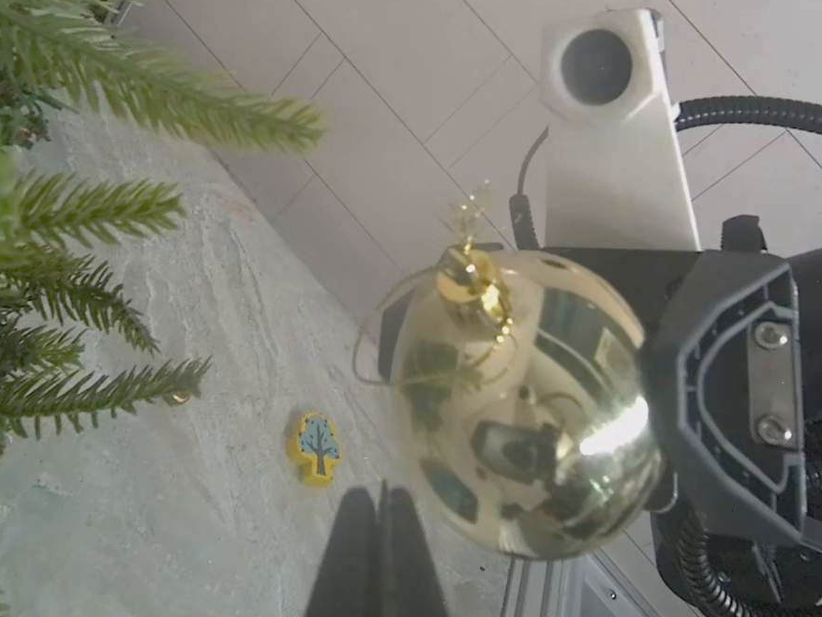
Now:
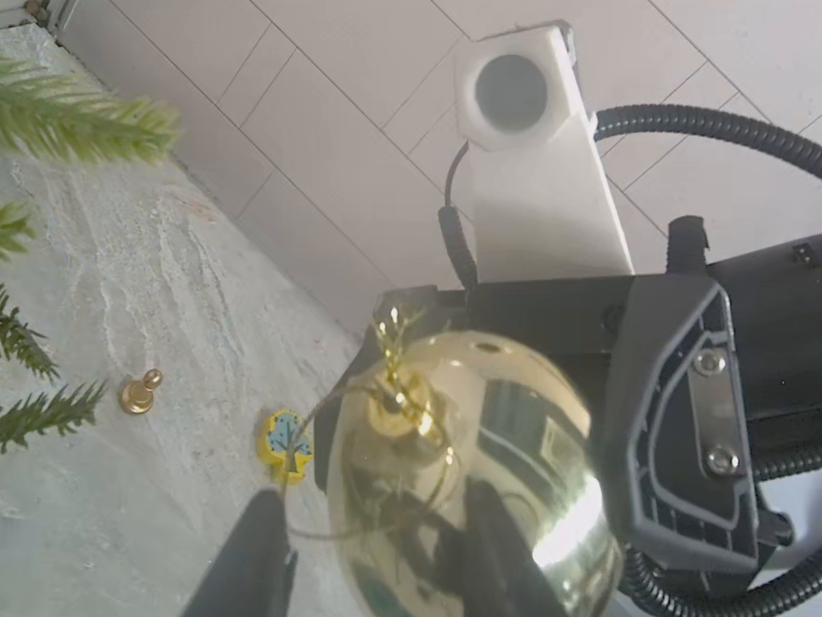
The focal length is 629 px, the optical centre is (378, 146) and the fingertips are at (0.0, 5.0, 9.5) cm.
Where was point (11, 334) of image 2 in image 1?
[113, 309]
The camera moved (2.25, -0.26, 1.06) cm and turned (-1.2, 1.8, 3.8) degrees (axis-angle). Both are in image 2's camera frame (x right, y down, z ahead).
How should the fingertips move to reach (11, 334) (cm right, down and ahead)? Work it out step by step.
Same point in image 1: (113, 309)
Lens distortion: small
Without the rotation = (113, 309) rotated by (1.2, -1.8, -3.8) degrees = (102, 315)
Disparity in x = 102 - 11 = 91 px
Pixels from centre = 102 - 378 = -276 px
Depth = (focal length * move right - pixels from centre * move ahead) / disparity = (629 * 2.25 - (-276) * 1.06) / 91 = (1415.25 - (-292.56)) / 91 = 1707.81 / 91 = 18.8 cm
Right of the camera ~ -10.9 cm
Down from the camera ~ 5.2 cm
Offset = (right, down, depth) - fingertips = (-10.9, 5.2, 18.8) - (0.0, 5.0, 9.5) = (-10.9, 0.2, 9.3) cm
Is that point where the fingertips would close? no
